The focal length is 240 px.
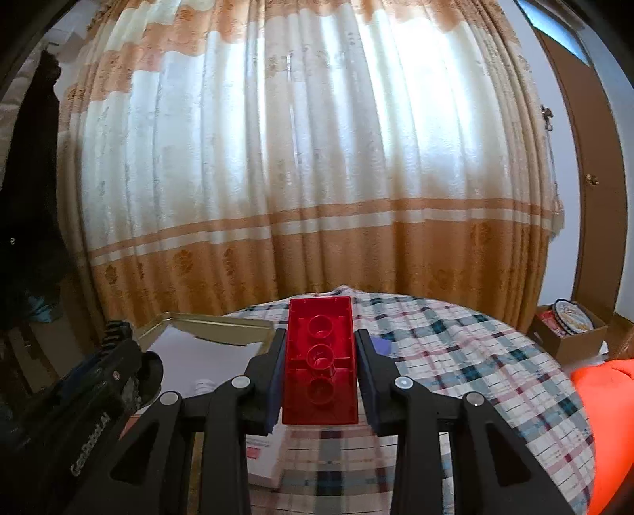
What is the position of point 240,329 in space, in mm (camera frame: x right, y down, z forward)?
(-111, 79, 324)

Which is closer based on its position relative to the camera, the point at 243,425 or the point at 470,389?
the point at 243,425

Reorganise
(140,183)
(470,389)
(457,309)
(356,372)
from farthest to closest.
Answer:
(140,183), (457,309), (470,389), (356,372)

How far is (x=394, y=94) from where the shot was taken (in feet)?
1.701

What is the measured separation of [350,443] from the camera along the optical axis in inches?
6.87

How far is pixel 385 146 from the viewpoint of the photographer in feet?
1.911

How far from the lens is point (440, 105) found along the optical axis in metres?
0.530

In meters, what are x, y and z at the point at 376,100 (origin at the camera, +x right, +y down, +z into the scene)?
(0.145, -0.440, 0.492)

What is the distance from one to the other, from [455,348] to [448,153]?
57.3 centimetres

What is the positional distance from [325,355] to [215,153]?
0.650 meters

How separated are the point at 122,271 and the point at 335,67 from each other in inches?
39.52

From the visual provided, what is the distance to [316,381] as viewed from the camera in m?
0.097

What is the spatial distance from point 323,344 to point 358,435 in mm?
143

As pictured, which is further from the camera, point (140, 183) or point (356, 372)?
point (140, 183)

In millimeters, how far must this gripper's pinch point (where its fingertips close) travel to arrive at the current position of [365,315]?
279

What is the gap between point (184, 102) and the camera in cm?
54.7

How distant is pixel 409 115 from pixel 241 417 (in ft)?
2.323

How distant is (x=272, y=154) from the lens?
588 mm

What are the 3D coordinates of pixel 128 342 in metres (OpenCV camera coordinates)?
(-0.122, 0.044, 0.116)

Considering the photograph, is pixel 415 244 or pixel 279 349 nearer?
pixel 279 349

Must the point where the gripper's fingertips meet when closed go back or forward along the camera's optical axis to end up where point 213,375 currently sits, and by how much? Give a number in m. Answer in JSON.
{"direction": "forward", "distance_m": 0.131}

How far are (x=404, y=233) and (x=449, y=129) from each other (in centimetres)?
36.0

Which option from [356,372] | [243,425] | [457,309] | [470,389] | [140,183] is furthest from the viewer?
[140,183]

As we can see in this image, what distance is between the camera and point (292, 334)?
0.114 metres

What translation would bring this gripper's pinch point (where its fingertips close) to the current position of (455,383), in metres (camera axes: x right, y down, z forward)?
(0.150, 0.086, 0.091)

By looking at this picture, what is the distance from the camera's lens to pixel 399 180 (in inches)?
23.03

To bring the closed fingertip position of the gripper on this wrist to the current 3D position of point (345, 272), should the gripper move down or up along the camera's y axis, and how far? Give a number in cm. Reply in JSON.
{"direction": "up", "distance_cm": 3.8}
